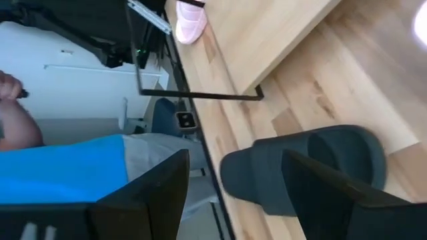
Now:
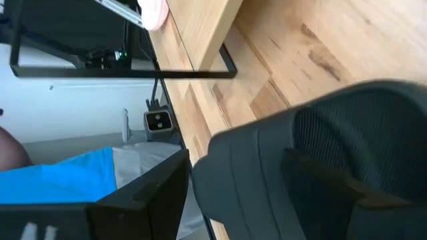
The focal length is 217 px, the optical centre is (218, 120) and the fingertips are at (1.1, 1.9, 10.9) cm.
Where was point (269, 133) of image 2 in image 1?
[295, 145]
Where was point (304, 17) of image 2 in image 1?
[317, 77]
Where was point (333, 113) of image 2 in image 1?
[330, 140]
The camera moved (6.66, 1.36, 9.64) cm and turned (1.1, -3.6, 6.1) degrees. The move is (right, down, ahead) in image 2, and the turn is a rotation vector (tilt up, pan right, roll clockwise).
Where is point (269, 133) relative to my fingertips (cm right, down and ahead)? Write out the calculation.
In image 1: (295, 145)
Lens distortion: small
Without the rotation = (295, 145) rotated by (-1.1, 3.6, -6.1) degrees = (313, 141)
Disparity in x = 313 - 269 = 44 px
Pixels from centre = 313 - 218 = 95 px
Depth = (focal length * move right - pixels from centre * move ahead) / disparity = (217 * 6.66 - 95 * 9.64) / 44 = (1445.22 - 915.8) / 44 = 529.42 / 44 = 12.0 cm
Right of the camera = (x - centre x) * depth / focal length = (269 - 218) * 12.0 / 217 = 2.8 cm
Down from the camera = (y - centre y) * depth / focal length = (133 - 120) * 12.0 / 217 = 0.7 cm
Offset = (right, down, depth) - fingertips = (2.8, 0.7, 12.0) - (1.1, 1.9, 10.9) = (1.7, -1.2, 1.1) cm
Would closing now pinch that exact spot? no
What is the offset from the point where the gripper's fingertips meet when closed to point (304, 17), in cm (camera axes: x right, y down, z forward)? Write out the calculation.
In image 1: (317, 77)
Lens distortion: small
Without the rotation = (317, 77) rotated by (-1.1, 3.6, -6.1) degrees = (328, 69)
Disparity in y = 69 - 17 = 52 px
Pixels from centre = 69 - 120 = -51 px
Depth = (focal length * move down - pixels from centre * move ahead) / disparity = (217 * 1.36 - (-51) * 9.64) / 52 = (295.12 - (-491.64)) / 52 = 786.76 / 52 = 15.1 cm
Right of the camera ~ 6.1 cm
Down from the camera ~ -7.3 cm
Offset = (right, down, depth) - fingertips = (6.1, -7.3, 15.1) - (1.1, 1.9, 10.9) = (5.0, -9.2, 4.2) cm
Would closing now pinch that exact spot? no
